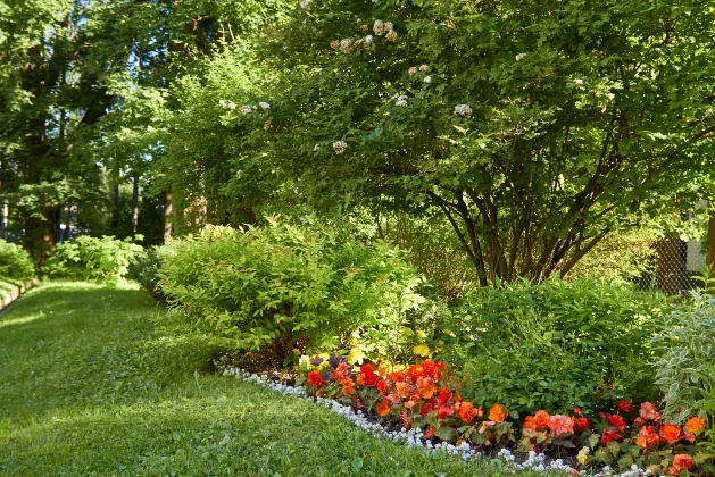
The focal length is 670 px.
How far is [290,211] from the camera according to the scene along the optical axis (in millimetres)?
8070

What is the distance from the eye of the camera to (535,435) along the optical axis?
10.6ft

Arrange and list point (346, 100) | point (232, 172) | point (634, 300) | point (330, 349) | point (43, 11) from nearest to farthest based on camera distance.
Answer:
1. point (634, 300)
2. point (330, 349)
3. point (346, 100)
4. point (232, 172)
5. point (43, 11)

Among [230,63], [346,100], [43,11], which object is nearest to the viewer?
[346,100]

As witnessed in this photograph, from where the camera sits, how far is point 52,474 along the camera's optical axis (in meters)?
3.64

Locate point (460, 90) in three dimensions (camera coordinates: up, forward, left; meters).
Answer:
(1.30, 5.89, -0.91)

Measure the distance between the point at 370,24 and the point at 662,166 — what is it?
9.98ft

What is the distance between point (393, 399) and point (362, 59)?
3.82m

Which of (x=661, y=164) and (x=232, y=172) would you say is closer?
(x=661, y=164)

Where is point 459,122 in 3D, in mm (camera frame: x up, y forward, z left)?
(964, 5559, -846)

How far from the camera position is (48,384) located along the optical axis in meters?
6.25

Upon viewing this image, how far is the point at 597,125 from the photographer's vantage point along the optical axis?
6238mm

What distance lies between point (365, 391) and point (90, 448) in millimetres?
1668

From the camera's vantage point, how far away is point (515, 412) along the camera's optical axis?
3379mm

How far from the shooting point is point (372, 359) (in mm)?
5375

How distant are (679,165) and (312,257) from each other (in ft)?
11.1

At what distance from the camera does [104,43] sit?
1564cm

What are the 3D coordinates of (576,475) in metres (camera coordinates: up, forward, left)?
(-1.05, 2.99, -0.98)

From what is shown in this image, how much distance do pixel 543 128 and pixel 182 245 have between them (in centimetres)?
377

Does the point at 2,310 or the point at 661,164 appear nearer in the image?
the point at 661,164

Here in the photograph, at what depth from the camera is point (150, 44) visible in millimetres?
15594

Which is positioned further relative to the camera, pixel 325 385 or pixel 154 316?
pixel 154 316

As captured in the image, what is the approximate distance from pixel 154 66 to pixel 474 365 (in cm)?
1441
